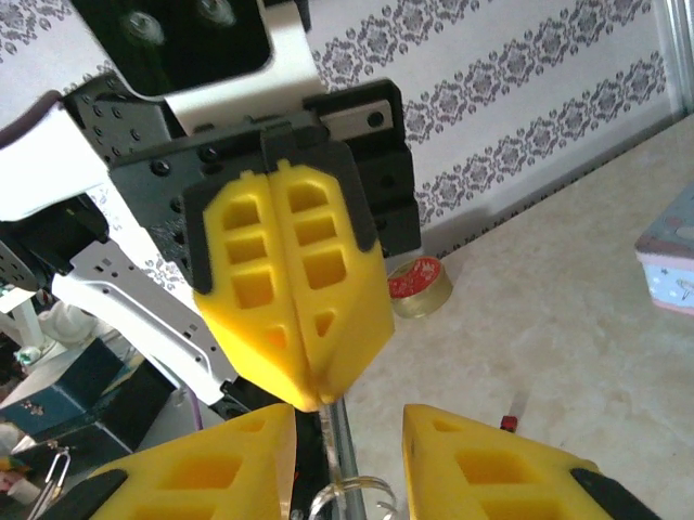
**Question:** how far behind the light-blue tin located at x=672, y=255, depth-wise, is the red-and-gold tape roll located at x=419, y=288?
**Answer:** roughly 8.9 inches

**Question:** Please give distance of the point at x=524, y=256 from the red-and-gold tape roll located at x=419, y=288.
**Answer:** roughly 6.2 inches

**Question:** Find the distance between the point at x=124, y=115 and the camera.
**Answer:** roughly 8.7 inches

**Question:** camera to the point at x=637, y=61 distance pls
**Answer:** roughly 27.0 inches

